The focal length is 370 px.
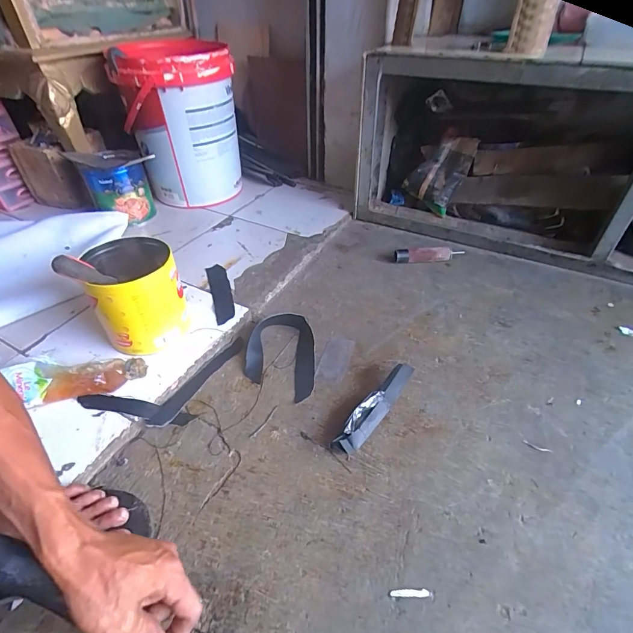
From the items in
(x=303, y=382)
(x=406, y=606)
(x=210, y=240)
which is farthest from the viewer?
(x=210, y=240)

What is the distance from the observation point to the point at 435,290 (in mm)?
807

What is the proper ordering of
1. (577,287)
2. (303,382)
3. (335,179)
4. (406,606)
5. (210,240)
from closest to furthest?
(406,606), (303,382), (577,287), (210,240), (335,179)

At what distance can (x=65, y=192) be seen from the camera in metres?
1.023

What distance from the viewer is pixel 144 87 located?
0.848m

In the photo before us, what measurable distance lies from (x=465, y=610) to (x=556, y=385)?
37.1 cm

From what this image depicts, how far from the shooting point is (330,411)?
58.1 cm

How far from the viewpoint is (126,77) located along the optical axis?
84.5 cm

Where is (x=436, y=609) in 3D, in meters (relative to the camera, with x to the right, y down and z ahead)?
(0.127, 0.311, 0.391)

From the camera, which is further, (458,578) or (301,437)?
(301,437)

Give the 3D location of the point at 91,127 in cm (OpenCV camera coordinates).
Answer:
(-64.8, -54.2, 106.0)

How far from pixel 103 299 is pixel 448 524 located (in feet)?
1.907

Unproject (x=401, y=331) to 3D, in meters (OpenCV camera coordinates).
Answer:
(0.164, 0.028, 0.708)

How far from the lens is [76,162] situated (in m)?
0.900

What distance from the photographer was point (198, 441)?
0.550m

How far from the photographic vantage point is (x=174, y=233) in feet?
3.245

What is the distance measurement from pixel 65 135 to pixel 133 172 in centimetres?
16.9

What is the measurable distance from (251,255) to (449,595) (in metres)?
0.736

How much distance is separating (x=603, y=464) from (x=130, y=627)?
587 mm

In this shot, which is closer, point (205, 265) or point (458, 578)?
point (458, 578)

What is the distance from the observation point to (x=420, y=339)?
0.690 meters

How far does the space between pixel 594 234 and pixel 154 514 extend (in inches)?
39.36

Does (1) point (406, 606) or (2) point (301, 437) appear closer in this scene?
(1) point (406, 606)
